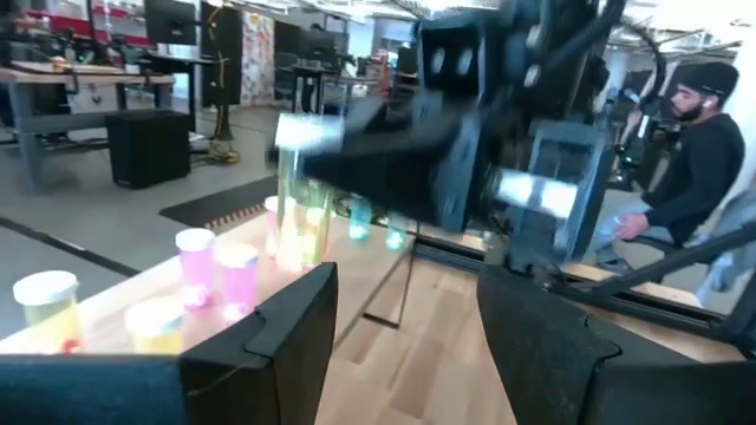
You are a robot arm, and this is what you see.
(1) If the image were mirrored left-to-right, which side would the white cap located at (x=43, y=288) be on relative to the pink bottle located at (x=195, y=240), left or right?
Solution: Right
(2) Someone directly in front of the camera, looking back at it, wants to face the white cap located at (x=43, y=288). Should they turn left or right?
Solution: Right
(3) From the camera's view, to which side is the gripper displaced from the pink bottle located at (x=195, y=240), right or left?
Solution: Right
